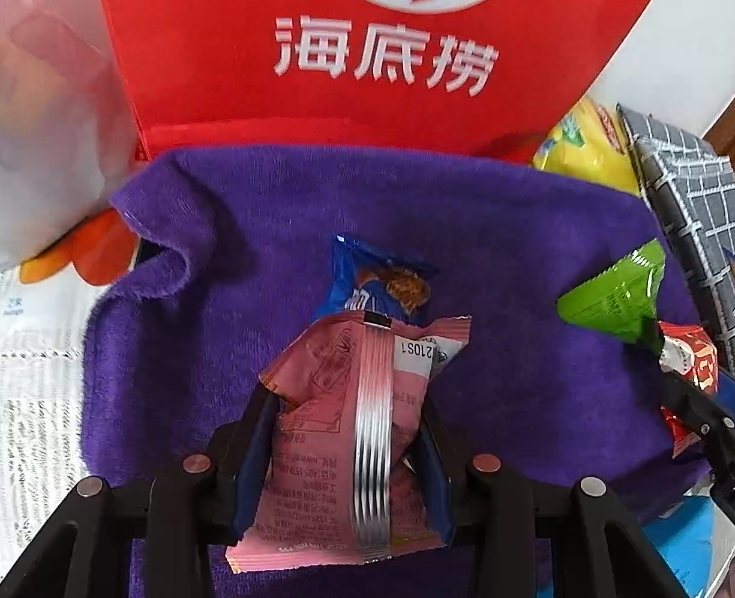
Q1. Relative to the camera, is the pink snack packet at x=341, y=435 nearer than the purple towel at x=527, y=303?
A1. Yes

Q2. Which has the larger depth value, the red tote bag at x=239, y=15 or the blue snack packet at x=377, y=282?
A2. blue snack packet

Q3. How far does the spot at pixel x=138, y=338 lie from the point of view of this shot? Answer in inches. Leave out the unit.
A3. 4.5

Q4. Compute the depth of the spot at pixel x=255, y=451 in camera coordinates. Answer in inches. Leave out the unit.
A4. 3.2

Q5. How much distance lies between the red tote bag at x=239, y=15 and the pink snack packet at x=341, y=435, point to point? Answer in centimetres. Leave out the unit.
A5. 14.5

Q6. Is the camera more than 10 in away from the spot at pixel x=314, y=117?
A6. No

